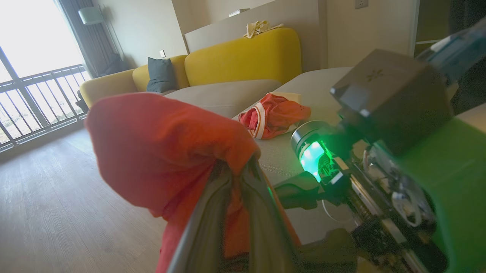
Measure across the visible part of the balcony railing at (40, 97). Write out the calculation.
True size ~ 81.8 cm
Endpoints: (34, 75), (49, 130)
Apparent size = sqrt((49 - 34)**2 + (130 - 75)**2) = 57 px
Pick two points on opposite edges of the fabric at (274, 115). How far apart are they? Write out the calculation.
True size ~ 11.9 cm
Endpoints: (262, 98), (287, 132)
Apparent size = sqrt((287 - 262)**2 + (132 - 98)**2) = 42 px
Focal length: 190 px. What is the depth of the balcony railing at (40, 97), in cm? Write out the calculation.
Distance from the camera = focal length * true size / apparent size = 190 * 81.8 / 57 = 272.7 cm
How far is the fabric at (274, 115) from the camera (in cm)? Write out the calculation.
Distance from the camera = focal length * true size / apparent size = 190 * 11.9 / 42 = 53.8 cm
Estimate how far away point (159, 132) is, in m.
0.086
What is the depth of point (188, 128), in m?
0.084
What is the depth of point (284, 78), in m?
1.367
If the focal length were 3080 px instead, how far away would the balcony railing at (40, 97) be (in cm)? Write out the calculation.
Distance from the camera = focal length * true size / apparent size = 3080 * 81.8 / 57 = 4420.1 cm
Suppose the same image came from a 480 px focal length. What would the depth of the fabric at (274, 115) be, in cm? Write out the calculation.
Distance from the camera = focal length * true size / apparent size = 480 * 11.9 / 42 = 136.0 cm
